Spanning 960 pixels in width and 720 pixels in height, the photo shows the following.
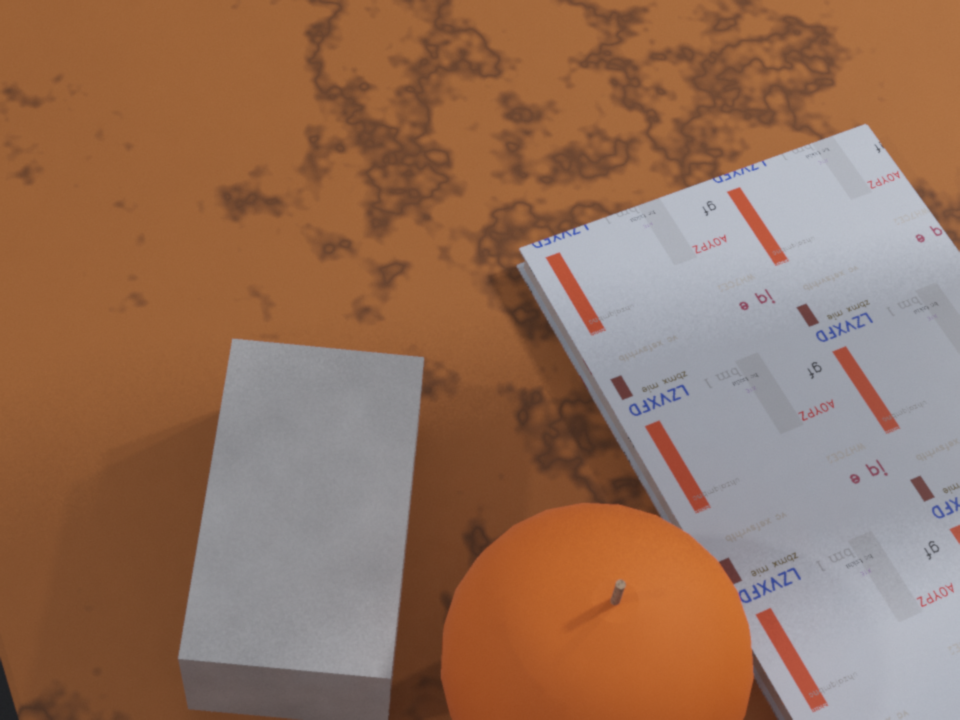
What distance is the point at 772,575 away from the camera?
531mm

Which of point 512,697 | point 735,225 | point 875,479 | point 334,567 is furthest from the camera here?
point 735,225

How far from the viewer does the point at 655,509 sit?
1.809ft

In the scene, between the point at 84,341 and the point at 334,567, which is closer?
the point at 334,567

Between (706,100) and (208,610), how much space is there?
26.9cm

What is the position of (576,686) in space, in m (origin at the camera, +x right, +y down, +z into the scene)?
(0.024, 0.081, 0.444)

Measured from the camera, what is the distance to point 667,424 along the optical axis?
55.5cm

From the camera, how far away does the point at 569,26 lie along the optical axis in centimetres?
65.1

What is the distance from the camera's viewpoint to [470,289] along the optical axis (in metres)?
0.59

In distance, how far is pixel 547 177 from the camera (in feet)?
2.02

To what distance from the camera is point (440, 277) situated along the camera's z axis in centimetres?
59.0

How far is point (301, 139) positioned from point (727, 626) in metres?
0.24

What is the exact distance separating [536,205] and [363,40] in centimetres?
9.2

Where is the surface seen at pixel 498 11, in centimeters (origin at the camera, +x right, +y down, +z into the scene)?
(0.7, -12.7, 65.2)

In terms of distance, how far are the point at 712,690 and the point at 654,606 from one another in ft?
0.09

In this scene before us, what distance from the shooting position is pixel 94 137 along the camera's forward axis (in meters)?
0.61

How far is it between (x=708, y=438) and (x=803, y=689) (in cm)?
8.4

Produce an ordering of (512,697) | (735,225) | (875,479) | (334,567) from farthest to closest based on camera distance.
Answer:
(735,225), (875,479), (334,567), (512,697)

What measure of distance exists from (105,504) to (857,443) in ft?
0.76

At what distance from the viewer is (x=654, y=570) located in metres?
0.46

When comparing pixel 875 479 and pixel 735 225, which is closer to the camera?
pixel 875 479

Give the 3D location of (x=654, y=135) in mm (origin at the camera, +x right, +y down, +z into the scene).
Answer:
(61, -78, 627)
